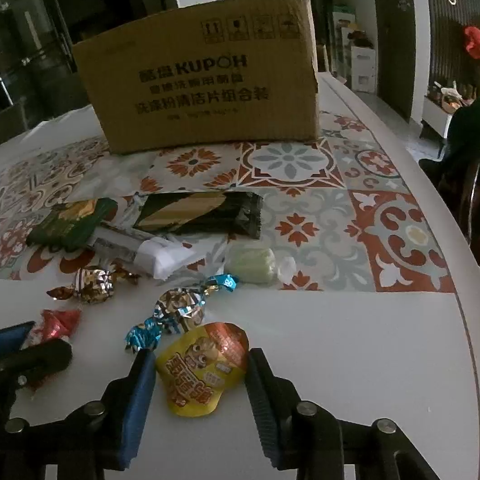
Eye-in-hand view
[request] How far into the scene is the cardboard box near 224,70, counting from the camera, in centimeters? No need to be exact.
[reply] Approx. 19 cm
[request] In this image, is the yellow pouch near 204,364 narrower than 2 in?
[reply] Yes
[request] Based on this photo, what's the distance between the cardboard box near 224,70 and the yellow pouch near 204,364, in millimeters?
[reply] Approx. 235 mm
